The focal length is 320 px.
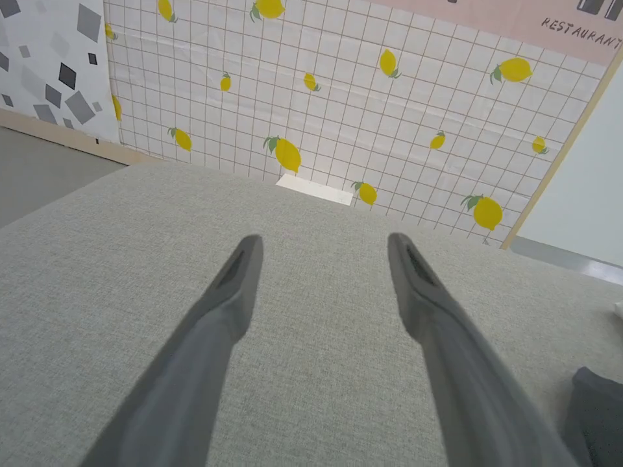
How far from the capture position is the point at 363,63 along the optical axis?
0.73 m

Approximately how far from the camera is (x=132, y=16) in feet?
2.60

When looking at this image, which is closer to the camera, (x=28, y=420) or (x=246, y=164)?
(x=28, y=420)

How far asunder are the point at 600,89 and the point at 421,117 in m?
0.37

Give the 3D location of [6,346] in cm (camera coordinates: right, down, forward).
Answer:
(-19.1, 7.1, 19.4)

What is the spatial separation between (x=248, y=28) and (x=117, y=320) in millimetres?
766

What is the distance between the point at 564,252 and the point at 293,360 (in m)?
1.17

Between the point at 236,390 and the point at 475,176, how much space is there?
800 millimetres

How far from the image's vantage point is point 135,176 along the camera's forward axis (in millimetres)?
394

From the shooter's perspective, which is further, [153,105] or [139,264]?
[153,105]

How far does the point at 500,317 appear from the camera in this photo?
0.947ft

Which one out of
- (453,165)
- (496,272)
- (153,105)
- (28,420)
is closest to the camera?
(28,420)

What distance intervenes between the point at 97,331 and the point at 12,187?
961mm

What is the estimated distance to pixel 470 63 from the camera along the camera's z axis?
26.93 inches

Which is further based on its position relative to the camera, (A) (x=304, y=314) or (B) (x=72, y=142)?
(B) (x=72, y=142)

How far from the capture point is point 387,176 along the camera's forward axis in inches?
34.02

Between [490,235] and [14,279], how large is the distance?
96.1 centimetres

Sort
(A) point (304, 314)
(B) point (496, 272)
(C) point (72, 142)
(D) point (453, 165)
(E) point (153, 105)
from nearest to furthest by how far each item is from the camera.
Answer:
(A) point (304, 314), (B) point (496, 272), (D) point (453, 165), (E) point (153, 105), (C) point (72, 142)

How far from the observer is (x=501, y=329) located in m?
0.28

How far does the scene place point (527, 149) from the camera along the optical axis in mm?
745

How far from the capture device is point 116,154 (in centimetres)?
103.5

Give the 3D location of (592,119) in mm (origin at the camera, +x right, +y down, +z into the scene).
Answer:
(746, -302, 817)

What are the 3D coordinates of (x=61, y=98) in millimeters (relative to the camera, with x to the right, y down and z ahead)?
(-779, -422, 961)
